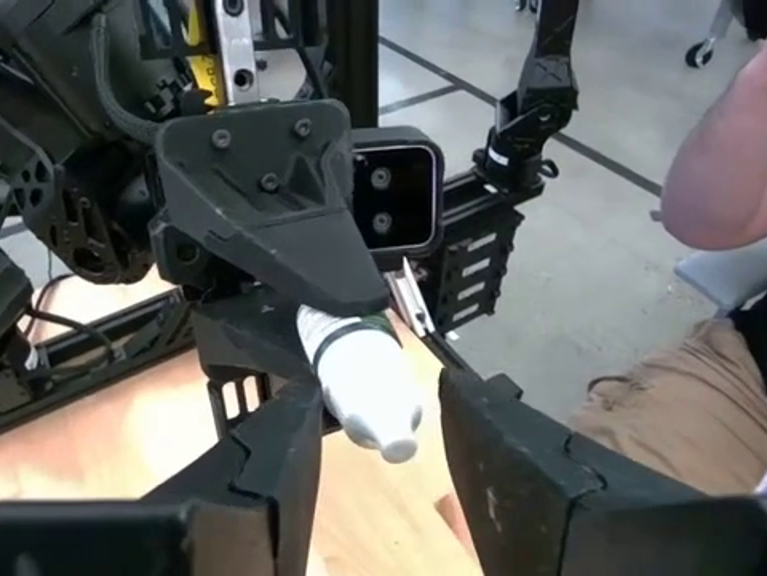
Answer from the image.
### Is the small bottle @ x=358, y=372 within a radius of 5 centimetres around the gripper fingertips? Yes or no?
Yes.

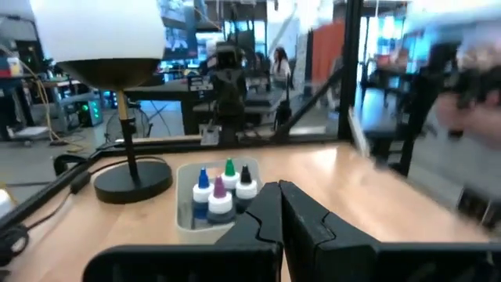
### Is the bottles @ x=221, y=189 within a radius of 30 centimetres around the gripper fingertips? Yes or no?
Yes.

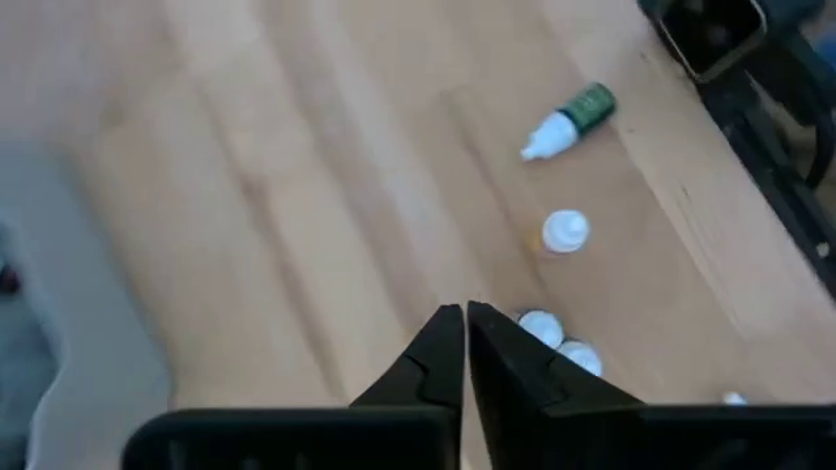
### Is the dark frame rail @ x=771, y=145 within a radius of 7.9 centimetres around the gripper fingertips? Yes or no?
No.

